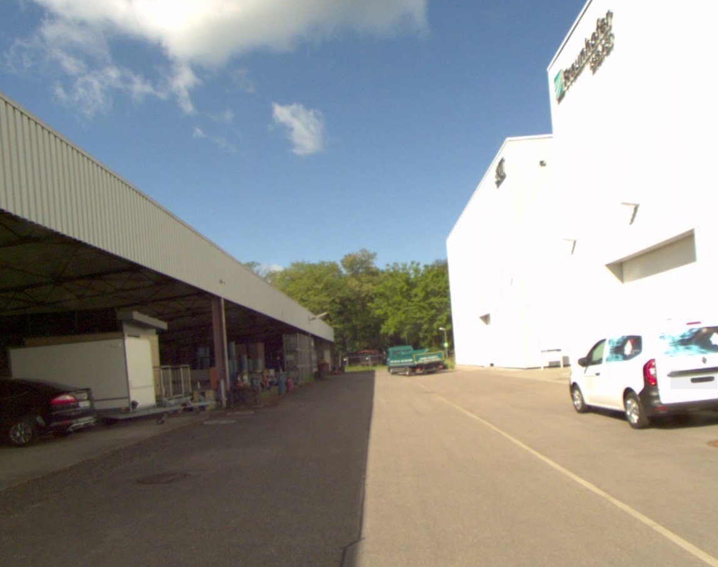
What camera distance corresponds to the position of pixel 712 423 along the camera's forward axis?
399 inches

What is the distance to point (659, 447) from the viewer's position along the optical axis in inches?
336

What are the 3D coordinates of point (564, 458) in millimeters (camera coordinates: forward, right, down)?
(8442, 3169, 2699)

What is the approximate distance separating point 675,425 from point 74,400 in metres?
12.2

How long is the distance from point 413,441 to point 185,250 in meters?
8.96

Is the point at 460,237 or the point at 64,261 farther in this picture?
the point at 460,237

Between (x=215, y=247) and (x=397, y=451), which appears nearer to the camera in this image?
(x=397, y=451)

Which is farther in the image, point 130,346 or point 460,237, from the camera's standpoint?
point 460,237

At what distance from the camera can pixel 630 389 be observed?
9.51m

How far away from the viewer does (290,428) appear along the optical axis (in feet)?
44.6

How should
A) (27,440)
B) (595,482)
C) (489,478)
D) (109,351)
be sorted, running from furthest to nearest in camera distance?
(109,351) > (27,440) > (489,478) > (595,482)

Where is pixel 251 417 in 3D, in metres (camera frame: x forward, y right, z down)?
(16.94, -3.28, 4.10)

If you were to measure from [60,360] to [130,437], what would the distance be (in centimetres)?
292

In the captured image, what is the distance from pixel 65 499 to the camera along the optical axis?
710cm

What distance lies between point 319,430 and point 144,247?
5842mm

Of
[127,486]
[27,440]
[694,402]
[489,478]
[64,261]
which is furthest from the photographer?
[64,261]

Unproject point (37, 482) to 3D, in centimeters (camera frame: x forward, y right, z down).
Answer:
(828, -485, 301)

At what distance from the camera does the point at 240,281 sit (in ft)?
73.8

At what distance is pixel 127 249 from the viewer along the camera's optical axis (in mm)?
12336

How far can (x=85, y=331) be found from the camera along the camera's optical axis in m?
16.5

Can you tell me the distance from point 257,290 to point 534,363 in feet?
60.8

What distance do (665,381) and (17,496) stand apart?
9719 millimetres

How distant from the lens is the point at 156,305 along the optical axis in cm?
3012
